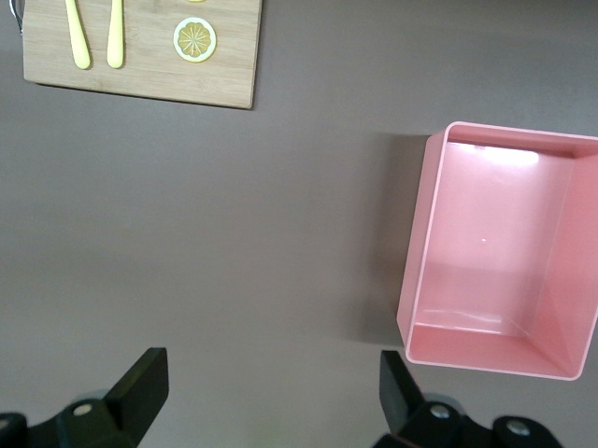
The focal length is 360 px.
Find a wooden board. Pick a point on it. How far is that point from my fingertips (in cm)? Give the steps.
Where the fingertips would meet: at (277, 357), depth ≈ 16.4 cm
Wooden board: at (154, 72), depth ≈ 51.1 cm
Forward = object depth − fingertip depth = 51.1 − 16.4 = 34.7 cm
Right of the fingertips ≈ -19.8 cm
Down from the fingertips ≈ -27.8 cm
Straight-line distance = √(forward² + right² + down²) = √(34.7² + (-19.8)² + (-27.8)²) = 48.7 cm
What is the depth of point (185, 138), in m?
0.540
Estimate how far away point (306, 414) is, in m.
0.619
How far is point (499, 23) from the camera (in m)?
0.500
